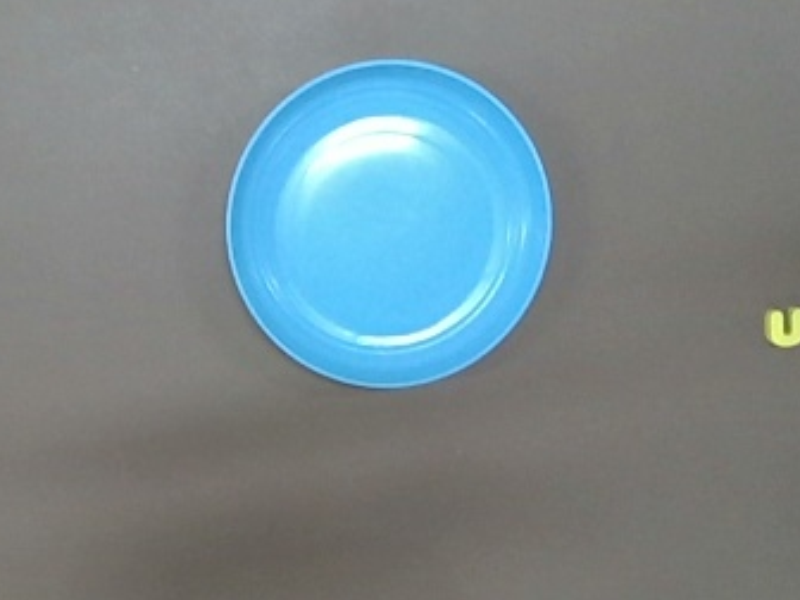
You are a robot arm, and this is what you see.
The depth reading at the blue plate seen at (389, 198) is 574 millimetres.
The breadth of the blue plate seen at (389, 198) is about 197 millimetres.
